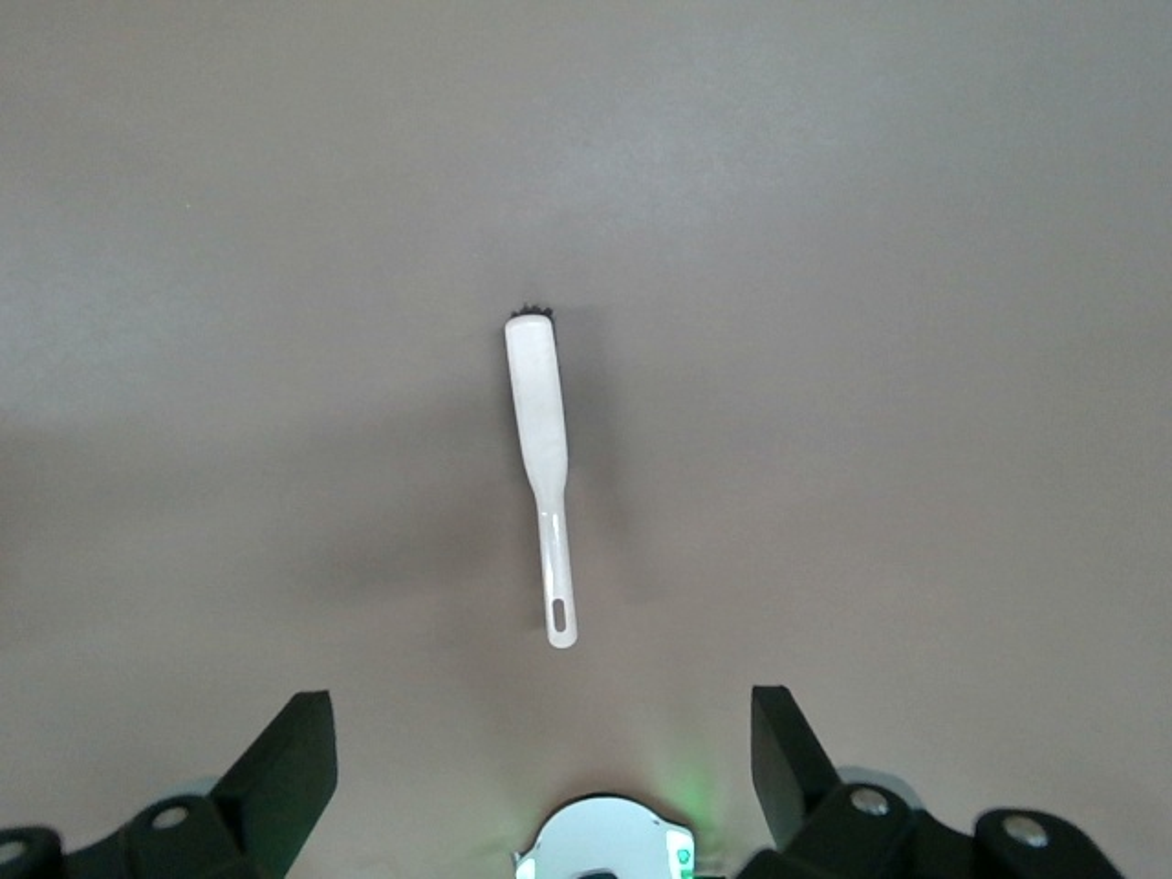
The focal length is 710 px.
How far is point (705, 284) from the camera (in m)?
0.602
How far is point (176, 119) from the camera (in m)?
0.568
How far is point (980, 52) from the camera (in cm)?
55.5
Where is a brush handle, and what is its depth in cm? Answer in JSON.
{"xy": [552, 517], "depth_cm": 61.6}
